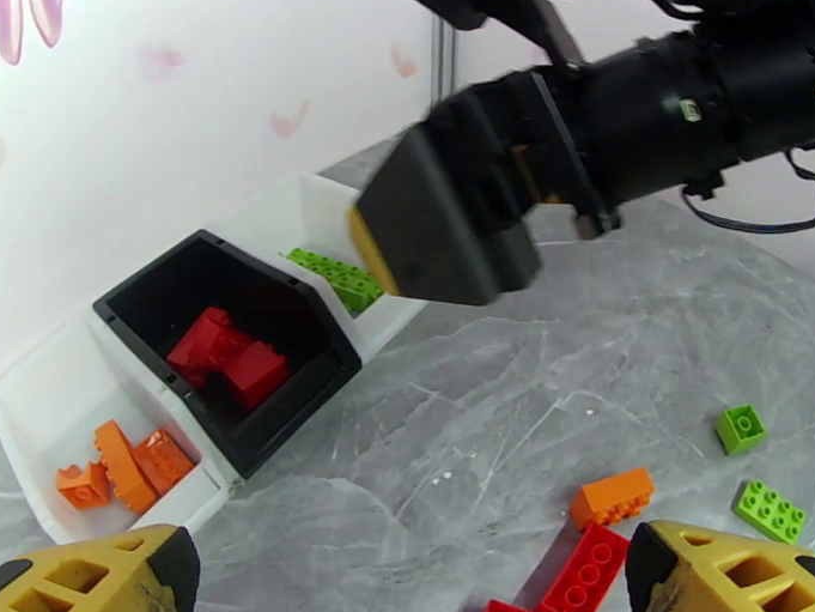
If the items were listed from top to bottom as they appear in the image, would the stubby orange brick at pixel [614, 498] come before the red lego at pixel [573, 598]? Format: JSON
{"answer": "yes"}
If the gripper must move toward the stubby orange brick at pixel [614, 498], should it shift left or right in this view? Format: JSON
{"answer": "right"}
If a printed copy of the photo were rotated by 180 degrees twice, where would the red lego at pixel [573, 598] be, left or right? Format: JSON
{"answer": "right"}
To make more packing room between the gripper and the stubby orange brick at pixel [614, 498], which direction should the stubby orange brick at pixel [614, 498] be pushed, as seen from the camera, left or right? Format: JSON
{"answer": "right"}
